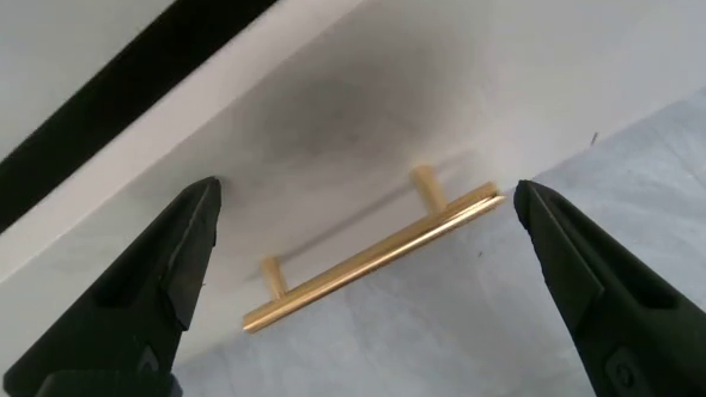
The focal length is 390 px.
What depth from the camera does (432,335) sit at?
21.33 inches

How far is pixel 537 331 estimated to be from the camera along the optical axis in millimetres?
501

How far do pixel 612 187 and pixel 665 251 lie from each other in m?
0.097

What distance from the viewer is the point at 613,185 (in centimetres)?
51.6

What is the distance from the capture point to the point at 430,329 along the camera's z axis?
54.4 centimetres

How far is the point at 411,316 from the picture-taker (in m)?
0.553

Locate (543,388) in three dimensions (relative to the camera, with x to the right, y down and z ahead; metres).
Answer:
(0.239, 0.238, 0.490)

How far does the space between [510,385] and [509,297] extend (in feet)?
0.368

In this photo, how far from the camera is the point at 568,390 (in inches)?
18.90

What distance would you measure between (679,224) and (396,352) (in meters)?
0.394

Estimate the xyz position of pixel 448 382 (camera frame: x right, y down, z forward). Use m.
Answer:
(0.129, 0.251, 0.530)

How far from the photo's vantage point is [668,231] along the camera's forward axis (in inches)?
19.09

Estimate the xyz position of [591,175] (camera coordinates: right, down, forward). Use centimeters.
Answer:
(31.8, -3.1, 52.6)

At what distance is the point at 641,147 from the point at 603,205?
0.292 ft

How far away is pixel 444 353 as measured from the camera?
1.752ft

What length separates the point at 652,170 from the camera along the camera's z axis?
505mm

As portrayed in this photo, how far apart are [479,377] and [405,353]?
0.102m

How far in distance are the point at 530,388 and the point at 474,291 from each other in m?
0.135
